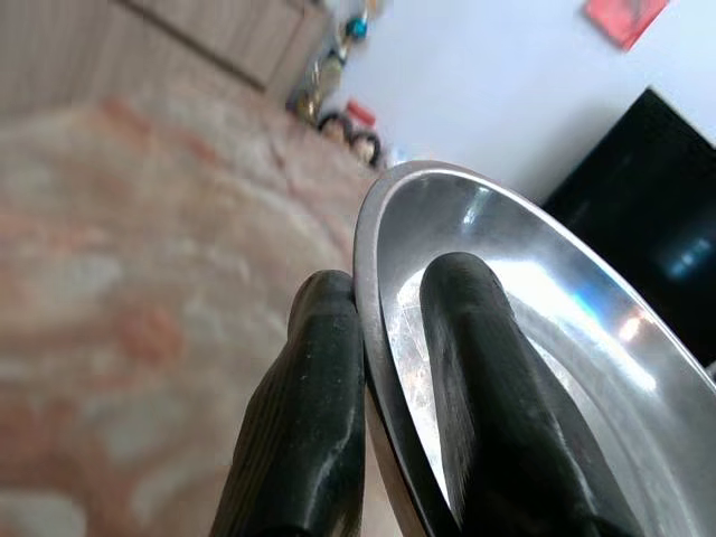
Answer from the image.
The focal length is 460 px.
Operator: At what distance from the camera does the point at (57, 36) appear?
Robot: 33.8 in
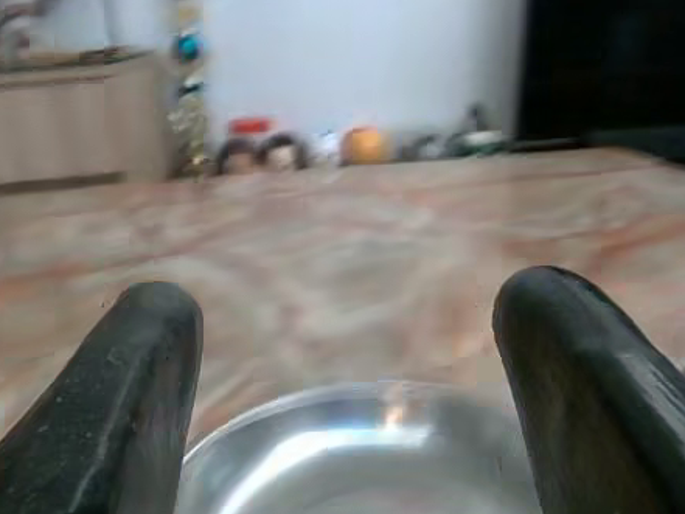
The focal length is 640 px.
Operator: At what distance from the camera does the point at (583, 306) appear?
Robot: 3.5 in
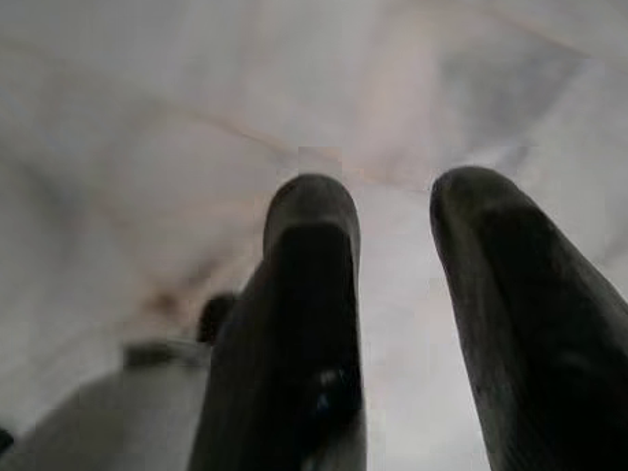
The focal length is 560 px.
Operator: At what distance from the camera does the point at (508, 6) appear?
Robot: 27.1 in
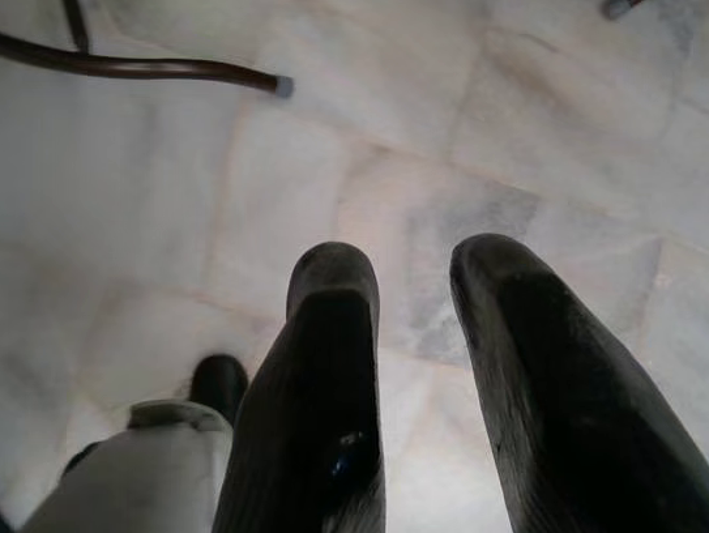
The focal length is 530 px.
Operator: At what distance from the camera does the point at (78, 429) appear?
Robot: 24.7 in
